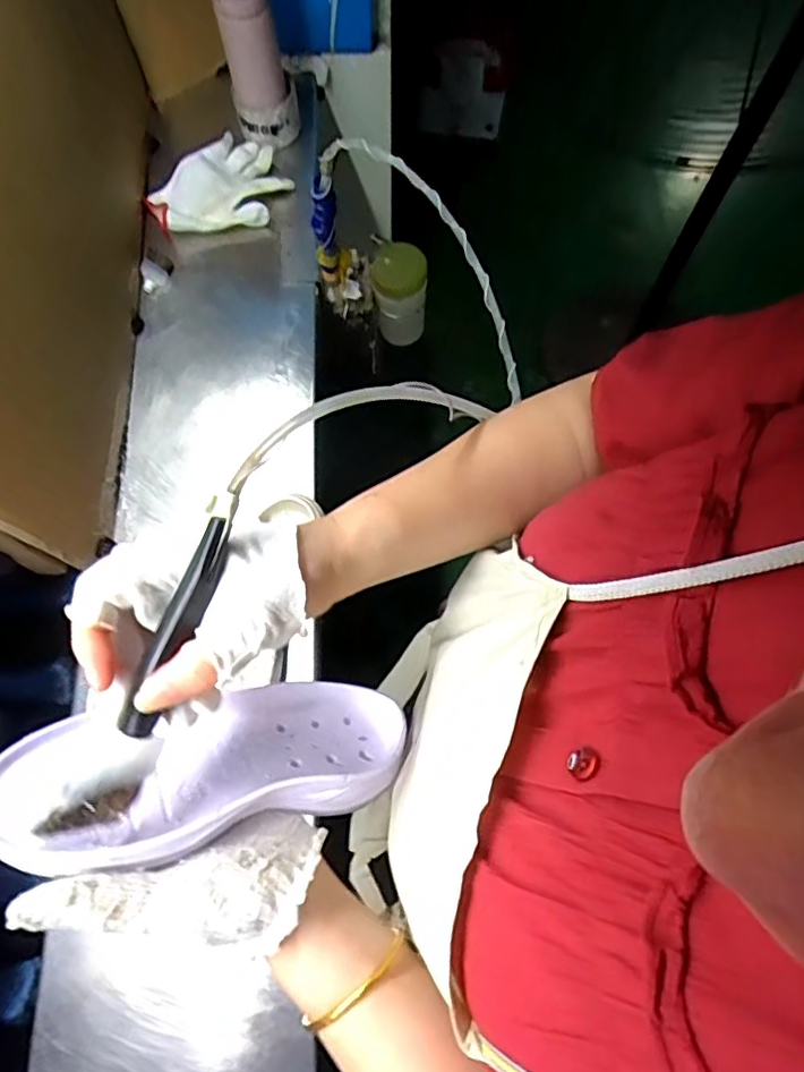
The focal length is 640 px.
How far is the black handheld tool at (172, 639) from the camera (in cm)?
27.7
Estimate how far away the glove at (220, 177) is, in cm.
81.7
